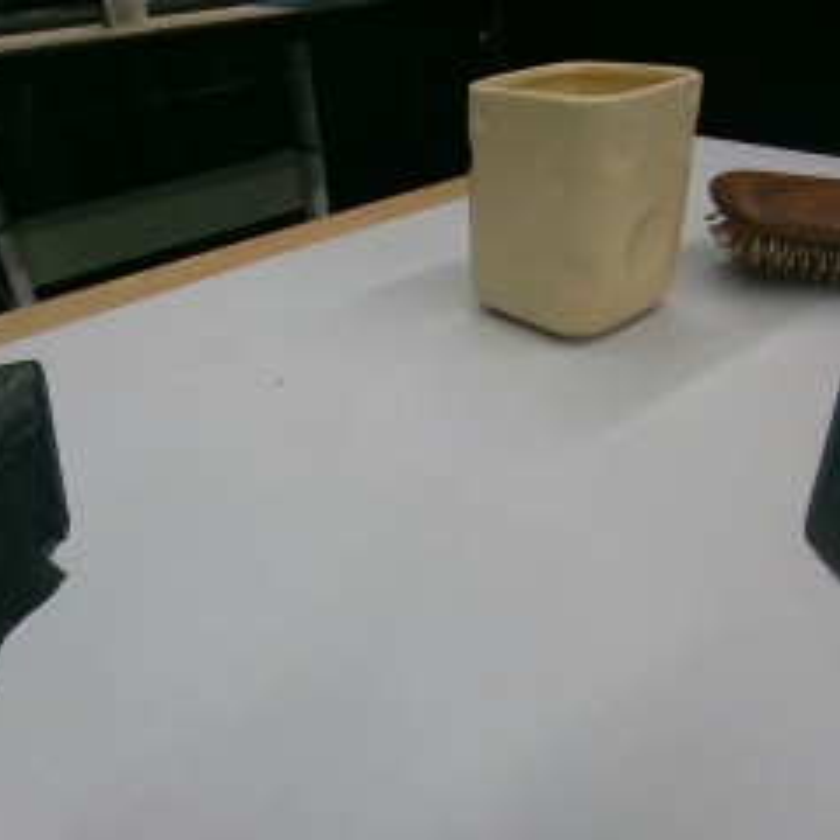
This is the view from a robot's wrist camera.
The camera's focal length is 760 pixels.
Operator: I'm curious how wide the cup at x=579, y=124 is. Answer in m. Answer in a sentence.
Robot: The cup at x=579, y=124 measures 0.098 metres across.
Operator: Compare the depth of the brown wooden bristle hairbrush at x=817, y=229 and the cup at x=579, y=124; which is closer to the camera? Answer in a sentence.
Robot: Between the brown wooden bristle hairbrush at x=817, y=229 and the cup at x=579, y=124, the one more in the foreground is the cup.
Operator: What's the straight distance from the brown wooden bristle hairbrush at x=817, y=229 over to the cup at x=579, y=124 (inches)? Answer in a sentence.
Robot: The actual distance between the brown wooden bristle hairbrush at x=817, y=229 and the cup at x=579, y=124 is close to 6.3 inches.
